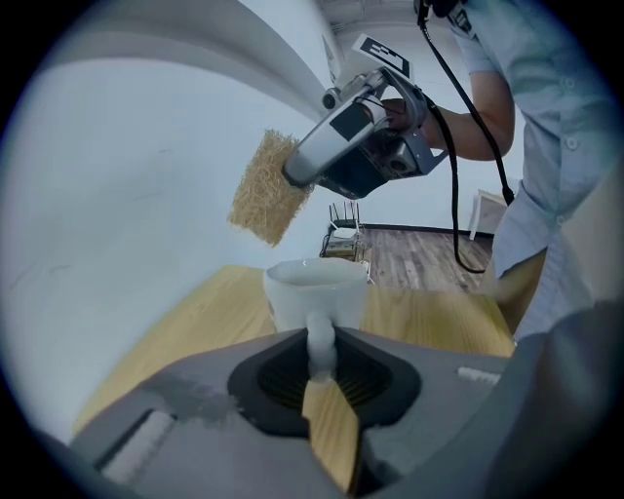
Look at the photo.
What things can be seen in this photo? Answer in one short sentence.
There is a white mug on a wooden table, a straw-coloured fibrous block, a hand-held gripper device, a person in a light blue shirt, a black cable and a wood-look floor.
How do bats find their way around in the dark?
Many bats use echolocation, making high-pitched sounds and listening for the echoes.
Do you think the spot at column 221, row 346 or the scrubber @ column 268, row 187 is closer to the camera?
the scrubber @ column 268, row 187
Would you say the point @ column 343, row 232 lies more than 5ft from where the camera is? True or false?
false
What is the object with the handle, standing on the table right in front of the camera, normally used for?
It is normally used for holding drinks such as coffee or tea.
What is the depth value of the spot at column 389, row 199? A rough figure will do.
6ft
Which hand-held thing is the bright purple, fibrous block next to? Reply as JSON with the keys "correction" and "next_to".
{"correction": "The fibrous block is straw-coloured, not purple.", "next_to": "a grey and black gripper device held by a person"}
